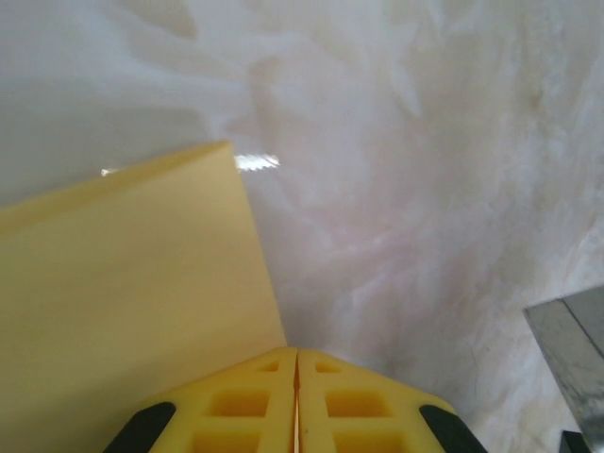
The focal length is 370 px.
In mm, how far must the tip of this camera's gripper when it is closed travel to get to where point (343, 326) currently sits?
19

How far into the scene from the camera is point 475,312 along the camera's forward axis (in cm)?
15.2

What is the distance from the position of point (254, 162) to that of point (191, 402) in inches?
1.88

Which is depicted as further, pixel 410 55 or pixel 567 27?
pixel 567 27

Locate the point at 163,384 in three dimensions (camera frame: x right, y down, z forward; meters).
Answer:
(-0.025, 0.029, 0.070)

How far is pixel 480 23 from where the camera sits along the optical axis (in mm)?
121

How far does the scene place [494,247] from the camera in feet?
0.50

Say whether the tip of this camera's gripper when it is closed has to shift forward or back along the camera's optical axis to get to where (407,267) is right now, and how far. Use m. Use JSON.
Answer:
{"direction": "forward", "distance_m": 0.025}

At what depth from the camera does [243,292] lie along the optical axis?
7.8 centimetres

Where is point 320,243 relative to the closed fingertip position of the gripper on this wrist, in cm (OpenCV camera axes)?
(0.5, -3.1, 0.1)

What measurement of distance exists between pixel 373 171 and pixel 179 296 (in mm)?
61

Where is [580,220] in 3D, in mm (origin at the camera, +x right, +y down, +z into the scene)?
(165, -5, 213)

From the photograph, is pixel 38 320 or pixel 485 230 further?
pixel 485 230

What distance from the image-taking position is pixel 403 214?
0.11 m

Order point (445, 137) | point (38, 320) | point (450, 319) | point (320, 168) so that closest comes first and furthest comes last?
point (38, 320)
point (320, 168)
point (445, 137)
point (450, 319)

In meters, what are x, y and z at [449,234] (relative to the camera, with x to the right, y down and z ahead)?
(0.054, 0.002, 0.131)

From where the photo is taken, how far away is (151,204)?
0.208ft

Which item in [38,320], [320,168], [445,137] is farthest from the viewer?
[445,137]

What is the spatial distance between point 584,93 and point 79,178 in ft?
0.74

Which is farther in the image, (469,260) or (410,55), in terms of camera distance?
(469,260)

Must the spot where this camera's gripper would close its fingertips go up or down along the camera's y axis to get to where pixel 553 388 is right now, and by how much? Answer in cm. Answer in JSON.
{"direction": "down", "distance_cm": 6.7}

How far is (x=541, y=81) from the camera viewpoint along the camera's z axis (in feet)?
0.51

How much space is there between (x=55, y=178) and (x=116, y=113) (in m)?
0.01

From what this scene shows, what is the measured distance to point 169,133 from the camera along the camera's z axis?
0.07 metres

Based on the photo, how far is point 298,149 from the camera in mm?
86

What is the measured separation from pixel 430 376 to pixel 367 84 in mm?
108

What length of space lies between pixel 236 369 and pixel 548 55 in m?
0.17
